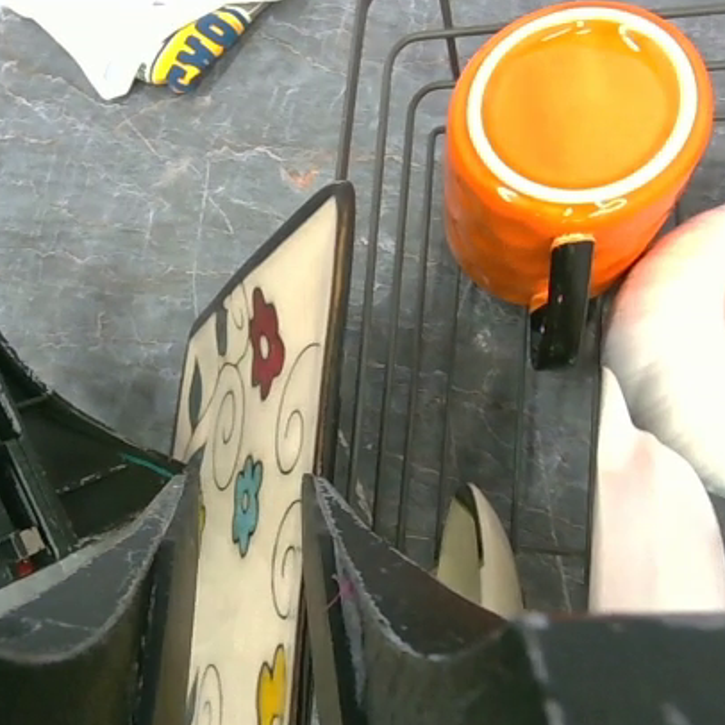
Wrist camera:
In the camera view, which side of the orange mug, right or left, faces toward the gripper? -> left
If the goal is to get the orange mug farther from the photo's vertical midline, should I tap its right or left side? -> left
